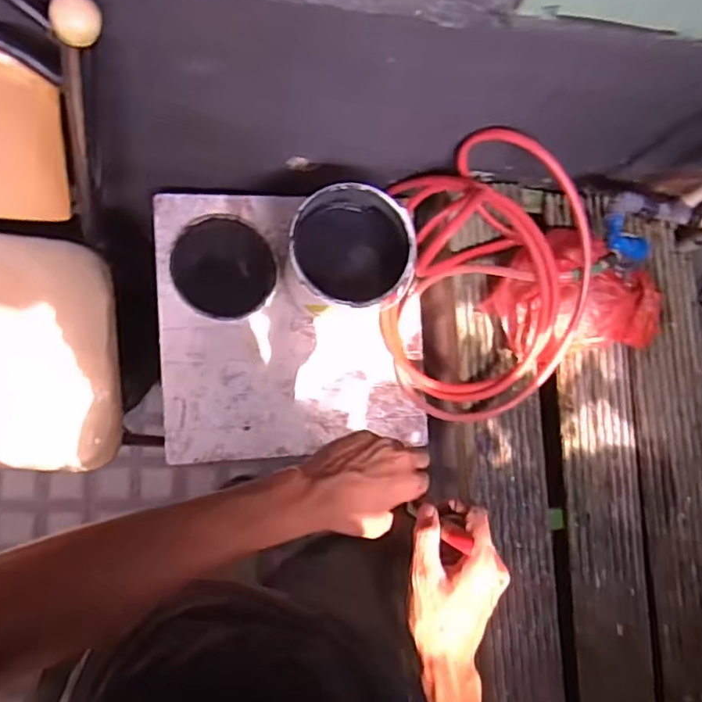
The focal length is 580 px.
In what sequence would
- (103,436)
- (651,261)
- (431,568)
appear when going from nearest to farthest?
1. (431,568)
2. (103,436)
3. (651,261)

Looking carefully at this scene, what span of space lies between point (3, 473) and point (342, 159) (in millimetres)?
1020

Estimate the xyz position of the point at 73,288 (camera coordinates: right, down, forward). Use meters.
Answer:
(-0.428, -0.094, 0.912)

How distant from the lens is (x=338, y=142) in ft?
3.036

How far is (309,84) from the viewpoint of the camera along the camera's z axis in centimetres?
80.7

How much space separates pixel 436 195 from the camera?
1.036 meters

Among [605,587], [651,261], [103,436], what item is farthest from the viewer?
[651,261]

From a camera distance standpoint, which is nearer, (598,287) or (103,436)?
(103,436)

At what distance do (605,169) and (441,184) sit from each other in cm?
27.9

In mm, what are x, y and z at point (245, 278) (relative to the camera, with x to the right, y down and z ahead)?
(-180, -122, 1007)

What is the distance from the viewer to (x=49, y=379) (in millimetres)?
885

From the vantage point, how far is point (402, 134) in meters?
0.915

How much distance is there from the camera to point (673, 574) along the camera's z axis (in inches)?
38.95

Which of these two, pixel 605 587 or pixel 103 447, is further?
pixel 605 587

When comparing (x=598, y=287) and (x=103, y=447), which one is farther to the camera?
(x=598, y=287)

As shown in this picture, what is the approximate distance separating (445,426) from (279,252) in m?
0.435

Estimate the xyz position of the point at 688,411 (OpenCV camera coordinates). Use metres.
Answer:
(0.602, 0.109, 1.026)

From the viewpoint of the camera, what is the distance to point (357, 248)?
1.010 metres

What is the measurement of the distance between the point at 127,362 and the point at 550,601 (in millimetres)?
1018

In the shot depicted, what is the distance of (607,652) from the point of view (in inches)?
37.81

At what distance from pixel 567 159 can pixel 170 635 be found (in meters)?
0.893

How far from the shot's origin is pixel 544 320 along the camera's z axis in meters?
0.900

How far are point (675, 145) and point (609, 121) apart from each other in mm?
117
